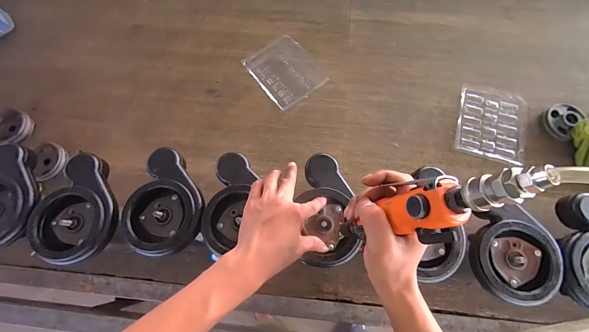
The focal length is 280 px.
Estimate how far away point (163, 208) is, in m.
0.414
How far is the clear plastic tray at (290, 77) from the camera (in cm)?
69.3
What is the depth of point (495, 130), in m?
0.636
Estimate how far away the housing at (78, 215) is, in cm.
43.4
